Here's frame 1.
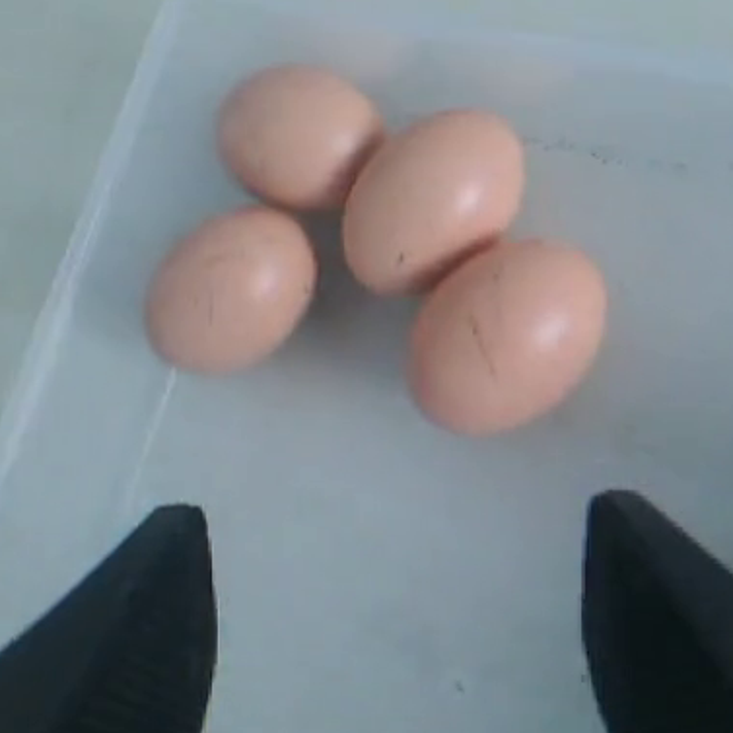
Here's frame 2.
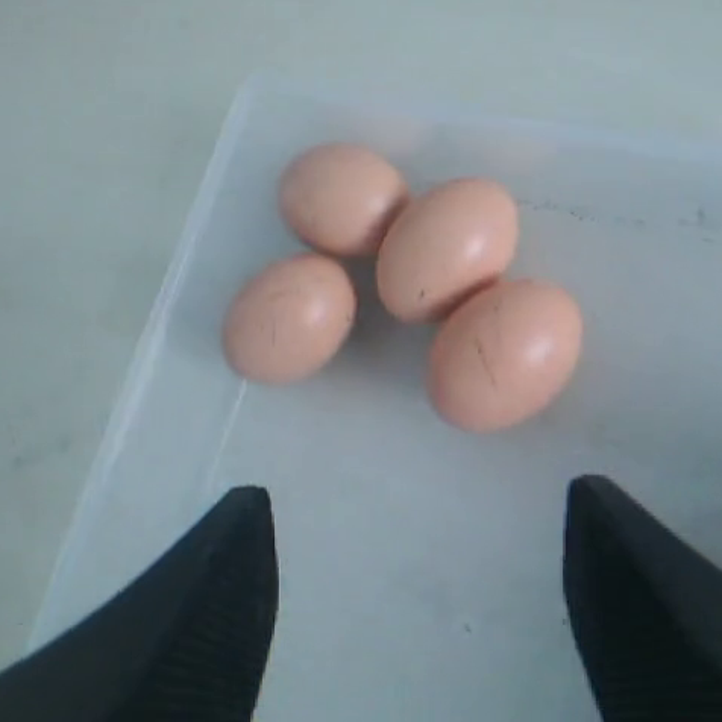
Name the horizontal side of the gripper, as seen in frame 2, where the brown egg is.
right
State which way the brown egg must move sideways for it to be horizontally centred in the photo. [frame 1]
left
